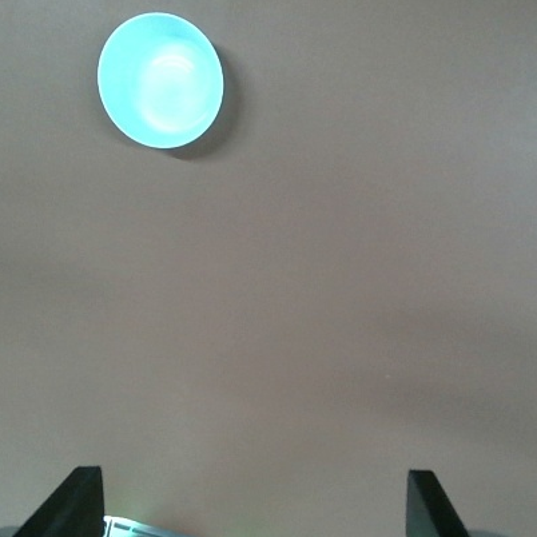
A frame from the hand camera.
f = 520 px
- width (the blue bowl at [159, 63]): 4.7 inches
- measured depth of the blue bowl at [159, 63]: 20.4 inches
